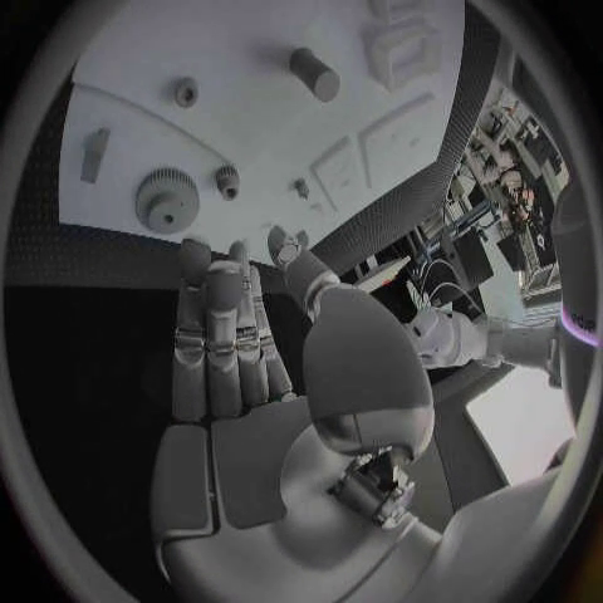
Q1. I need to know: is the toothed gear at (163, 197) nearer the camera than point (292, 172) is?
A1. Yes.

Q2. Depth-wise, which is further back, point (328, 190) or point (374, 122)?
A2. point (328, 190)

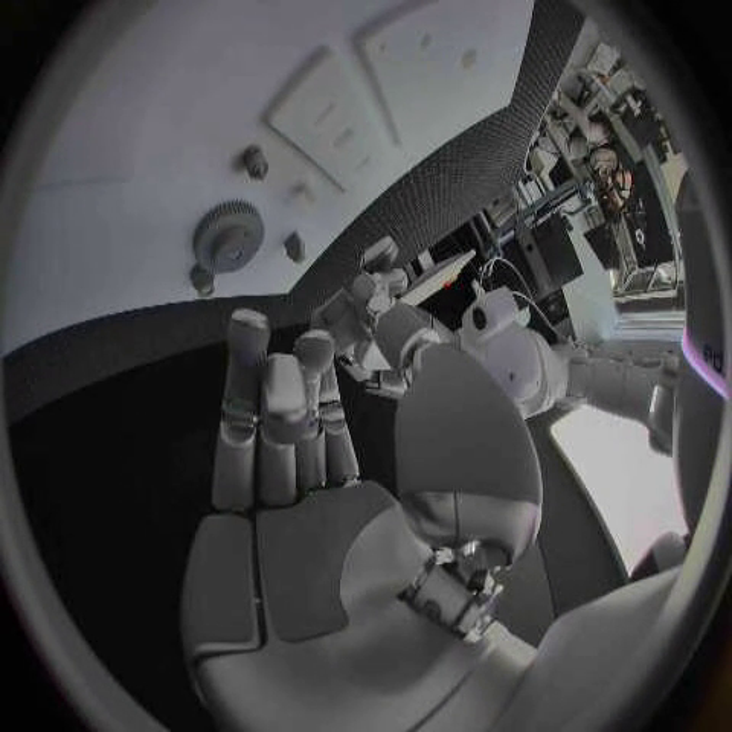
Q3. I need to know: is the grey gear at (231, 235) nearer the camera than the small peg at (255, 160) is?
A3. No.

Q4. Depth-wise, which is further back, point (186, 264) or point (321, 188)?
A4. point (321, 188)

